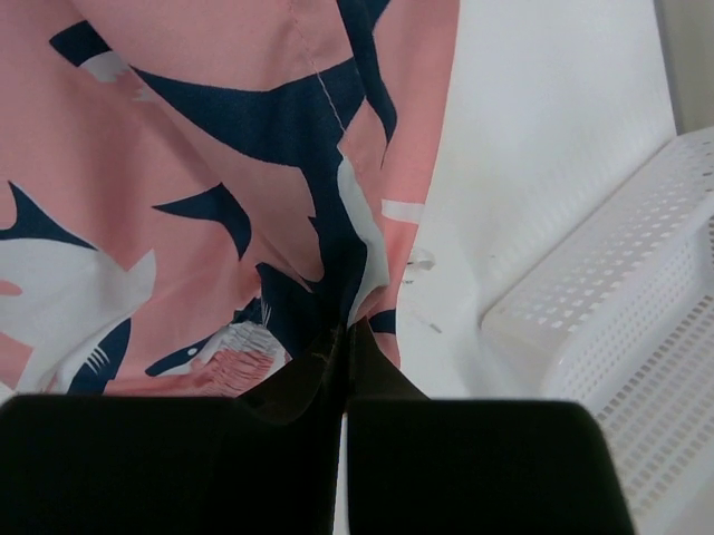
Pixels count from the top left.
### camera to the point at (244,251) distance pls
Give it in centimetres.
22.0 cm

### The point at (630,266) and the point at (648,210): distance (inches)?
3.0 in

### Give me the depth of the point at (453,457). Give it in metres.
0.031 m

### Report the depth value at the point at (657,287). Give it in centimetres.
45.0 cm

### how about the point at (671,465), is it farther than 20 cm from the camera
Yes

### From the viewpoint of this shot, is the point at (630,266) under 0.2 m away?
No

